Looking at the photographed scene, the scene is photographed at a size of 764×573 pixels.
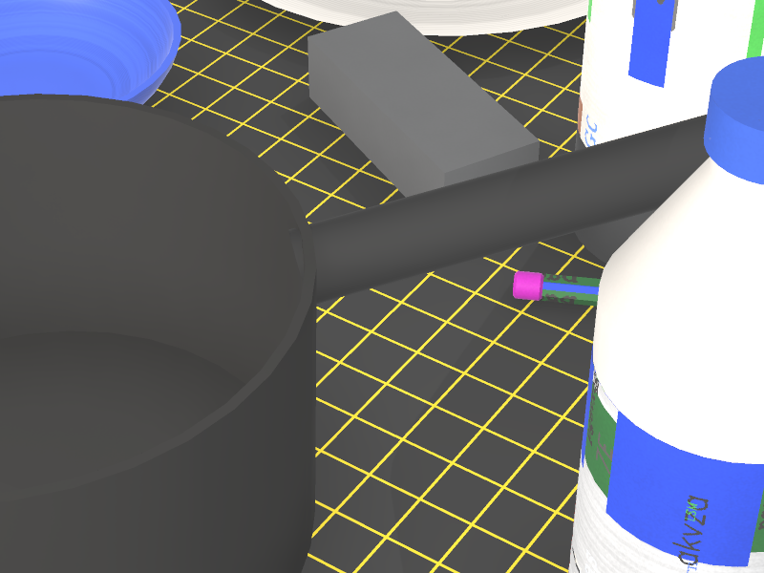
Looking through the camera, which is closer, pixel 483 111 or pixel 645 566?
pixel 645 566

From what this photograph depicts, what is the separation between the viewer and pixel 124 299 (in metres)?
0.572

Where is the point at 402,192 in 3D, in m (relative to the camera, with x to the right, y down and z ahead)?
(0.008, -0.035, 0.648)

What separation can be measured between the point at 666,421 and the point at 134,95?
316 mm

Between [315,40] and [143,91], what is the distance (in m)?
0.073

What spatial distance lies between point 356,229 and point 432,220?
21mm

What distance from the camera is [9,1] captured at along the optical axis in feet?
2.366

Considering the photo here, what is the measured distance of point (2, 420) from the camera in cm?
55.0

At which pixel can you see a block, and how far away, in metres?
(412,106), 0.644 metres

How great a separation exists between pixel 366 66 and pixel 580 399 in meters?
0.172

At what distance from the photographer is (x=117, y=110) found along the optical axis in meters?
0.525

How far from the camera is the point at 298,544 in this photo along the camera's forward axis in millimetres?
496

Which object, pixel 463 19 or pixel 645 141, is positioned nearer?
pixel 645 141

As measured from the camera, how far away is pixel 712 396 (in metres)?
0.376

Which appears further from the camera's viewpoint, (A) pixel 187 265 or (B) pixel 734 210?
(A) pixel 187 265

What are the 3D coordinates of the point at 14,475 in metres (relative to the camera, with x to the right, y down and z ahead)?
(-0.112, 0.058, 0.532)

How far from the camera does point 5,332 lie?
0.579 m

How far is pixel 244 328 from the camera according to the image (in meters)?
0.548
